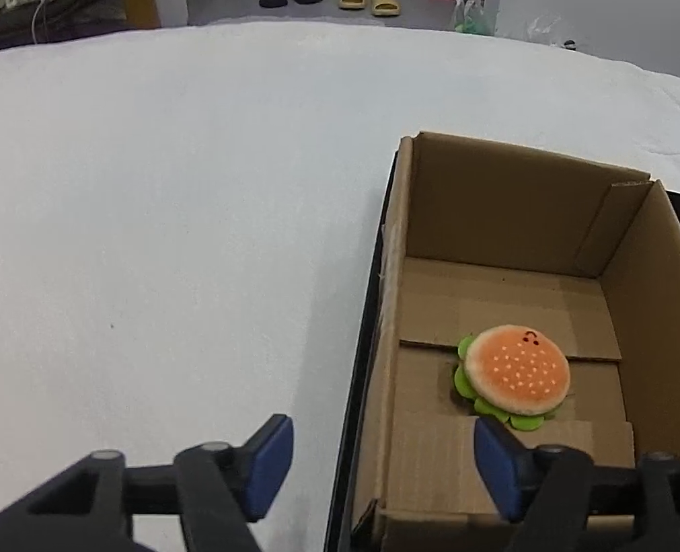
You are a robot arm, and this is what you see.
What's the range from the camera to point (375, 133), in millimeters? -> Approximately 449 millimeters.
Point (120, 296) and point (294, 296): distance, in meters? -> Approximately 0.127 meters.
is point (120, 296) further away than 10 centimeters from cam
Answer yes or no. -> Yes.
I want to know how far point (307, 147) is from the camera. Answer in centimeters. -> Approximately 43.6 centimeters.
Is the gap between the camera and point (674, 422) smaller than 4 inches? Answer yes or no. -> No.
